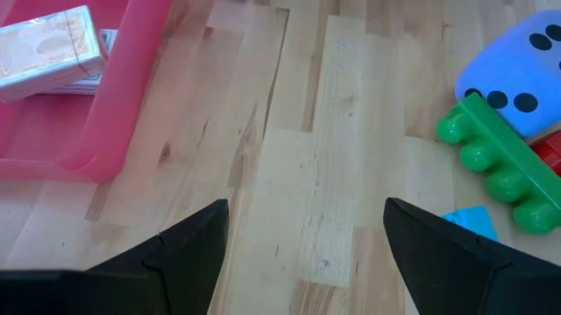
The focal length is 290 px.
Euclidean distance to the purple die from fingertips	8.8 inches
